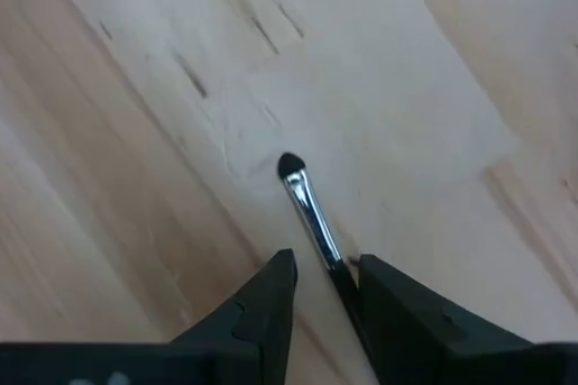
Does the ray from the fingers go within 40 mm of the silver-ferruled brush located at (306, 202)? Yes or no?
Yes

